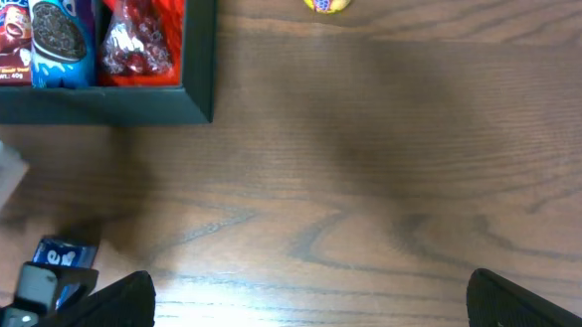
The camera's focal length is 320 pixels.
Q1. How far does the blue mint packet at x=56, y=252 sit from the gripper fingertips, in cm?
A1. My estimate: 26.5 centimetres.

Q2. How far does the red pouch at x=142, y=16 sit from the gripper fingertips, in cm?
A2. My estimate: 28.7 centimetres.

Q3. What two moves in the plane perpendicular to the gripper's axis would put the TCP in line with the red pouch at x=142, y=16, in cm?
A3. In the end effector's frame, pointing the fingers straight at the red pouch at x=142, y=16 calls for a shift of 14.2 centimetres to the left and 8.3 centimetres up.

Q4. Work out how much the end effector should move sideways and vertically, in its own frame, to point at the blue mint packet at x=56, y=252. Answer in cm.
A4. It's 20.6 centimetres to the left and 9.4 centimetres down.

